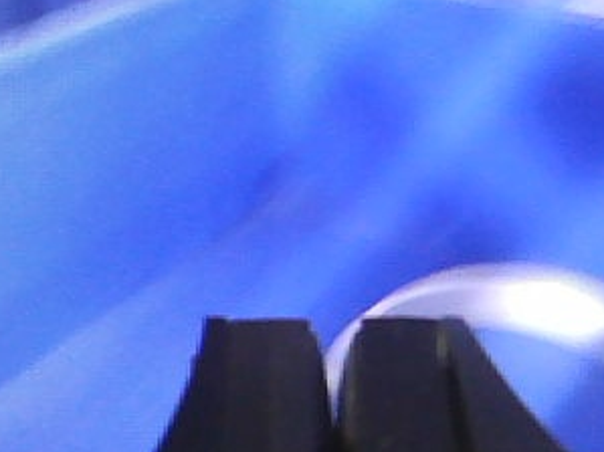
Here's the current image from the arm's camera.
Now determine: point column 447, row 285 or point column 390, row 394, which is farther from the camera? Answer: point column 447, row 285
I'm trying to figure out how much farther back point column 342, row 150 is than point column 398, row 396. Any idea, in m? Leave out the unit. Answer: 0.503
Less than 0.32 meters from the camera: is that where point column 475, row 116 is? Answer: no
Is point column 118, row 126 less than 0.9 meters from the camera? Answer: yes
